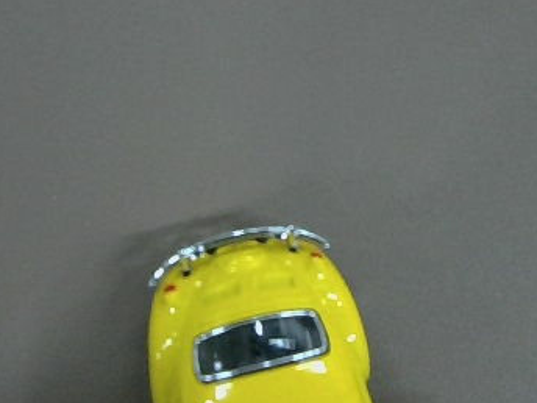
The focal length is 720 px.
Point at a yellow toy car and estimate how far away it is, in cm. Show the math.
Pixel: (256, 338)
Opposite edges: (150, 384), (366, 346)
Size in pixels = √((366 − 150)² + (384 − 346)²) = 219 px
True size ≈ 4.6 cm
Depth = focal length × true size / size in pixels = 720 × 4.6 / 219 = 15.1 cm
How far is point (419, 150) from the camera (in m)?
0.200
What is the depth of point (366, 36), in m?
0.207
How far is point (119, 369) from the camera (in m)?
0.176
